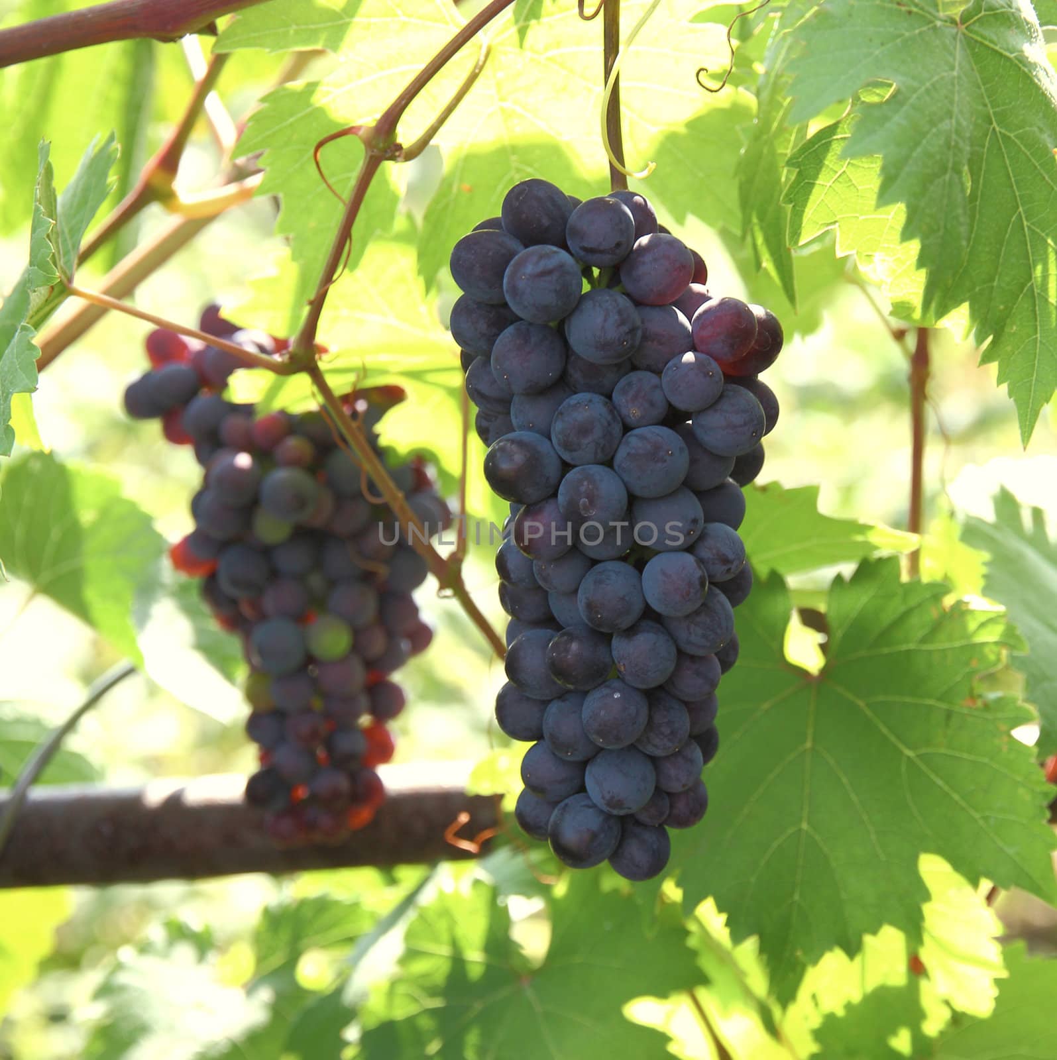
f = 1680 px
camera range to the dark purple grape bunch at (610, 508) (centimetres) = 41.1
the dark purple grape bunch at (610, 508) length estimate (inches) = 6.7
